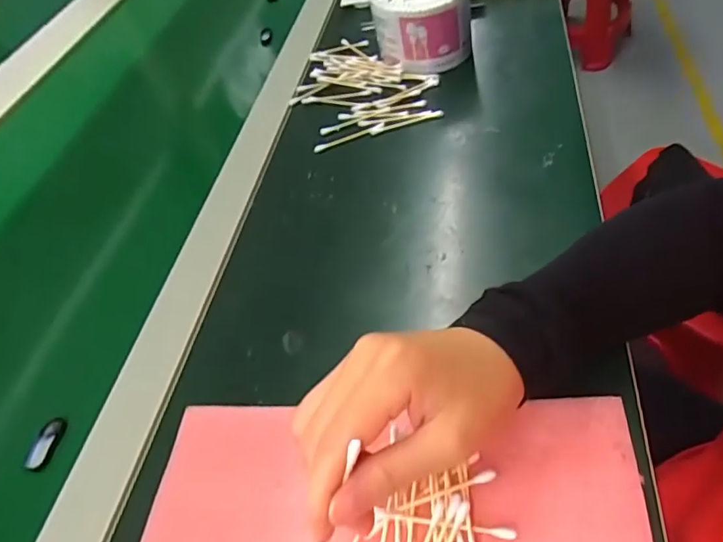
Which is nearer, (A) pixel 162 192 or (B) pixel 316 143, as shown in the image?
(B) pixel 316 143

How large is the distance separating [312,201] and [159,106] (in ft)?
2.737

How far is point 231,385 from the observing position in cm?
36.5

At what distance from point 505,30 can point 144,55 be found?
2.444 ft

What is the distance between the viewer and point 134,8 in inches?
37.06

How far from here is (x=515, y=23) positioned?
0.581m

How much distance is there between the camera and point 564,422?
0.931 ft

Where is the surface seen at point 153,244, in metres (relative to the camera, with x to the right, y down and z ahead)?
(-0.476, -0.069, 1.339)

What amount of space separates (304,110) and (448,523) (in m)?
0.428

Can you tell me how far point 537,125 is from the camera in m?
0.471

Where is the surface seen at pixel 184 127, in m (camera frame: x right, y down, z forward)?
(-0.378, -0.323, 1.229)

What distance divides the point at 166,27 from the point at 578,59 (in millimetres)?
1305

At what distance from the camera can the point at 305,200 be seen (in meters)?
0.470

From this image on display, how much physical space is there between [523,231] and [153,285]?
1.152m

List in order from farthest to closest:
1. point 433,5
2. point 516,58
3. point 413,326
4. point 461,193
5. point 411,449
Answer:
point 516,58 → point 433,5 → point 461,193 → point 413,326 → point 411,449

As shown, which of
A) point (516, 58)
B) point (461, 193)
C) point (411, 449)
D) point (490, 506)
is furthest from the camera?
point (516, 58)

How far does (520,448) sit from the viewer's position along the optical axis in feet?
0.919

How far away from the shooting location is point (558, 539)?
250 mm

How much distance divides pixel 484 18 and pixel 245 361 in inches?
19.53

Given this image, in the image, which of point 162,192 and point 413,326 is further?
point 162,192

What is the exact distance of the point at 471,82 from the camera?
53.7 centimetres

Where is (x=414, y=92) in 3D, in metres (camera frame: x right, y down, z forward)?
(0.057, -0.187, 0.534)

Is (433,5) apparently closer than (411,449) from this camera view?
No
